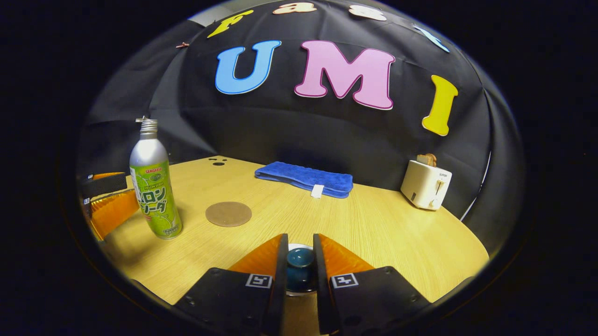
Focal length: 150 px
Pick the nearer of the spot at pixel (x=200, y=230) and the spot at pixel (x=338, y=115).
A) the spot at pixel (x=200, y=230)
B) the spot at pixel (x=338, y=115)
A
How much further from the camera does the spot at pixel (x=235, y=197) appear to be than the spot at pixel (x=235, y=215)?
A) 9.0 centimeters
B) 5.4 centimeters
A
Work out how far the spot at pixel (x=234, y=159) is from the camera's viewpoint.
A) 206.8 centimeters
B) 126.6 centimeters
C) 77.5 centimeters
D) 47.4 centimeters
C
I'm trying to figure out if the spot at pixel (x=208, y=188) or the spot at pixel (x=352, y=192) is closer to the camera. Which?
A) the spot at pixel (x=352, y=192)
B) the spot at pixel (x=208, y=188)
B
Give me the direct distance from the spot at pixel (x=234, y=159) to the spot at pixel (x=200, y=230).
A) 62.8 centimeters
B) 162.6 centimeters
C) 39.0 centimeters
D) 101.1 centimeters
A
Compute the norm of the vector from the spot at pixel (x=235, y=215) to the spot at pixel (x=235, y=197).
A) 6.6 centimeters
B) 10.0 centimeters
B
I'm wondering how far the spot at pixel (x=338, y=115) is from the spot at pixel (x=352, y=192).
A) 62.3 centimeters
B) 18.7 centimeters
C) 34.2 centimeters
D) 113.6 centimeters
C
